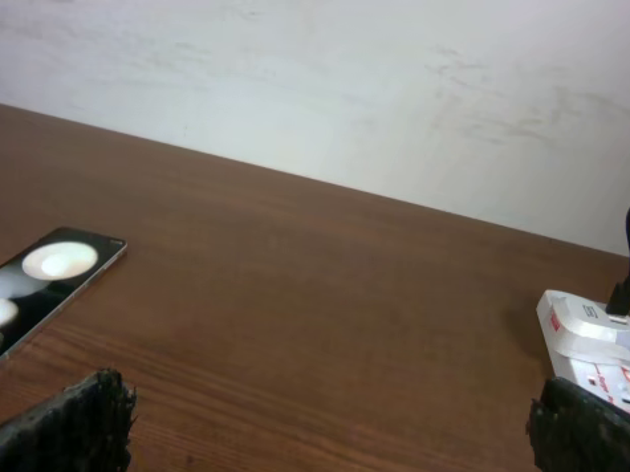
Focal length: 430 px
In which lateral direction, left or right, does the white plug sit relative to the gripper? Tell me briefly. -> I'm going with right.
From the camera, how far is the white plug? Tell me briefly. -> It's 33.3 centimeters away.
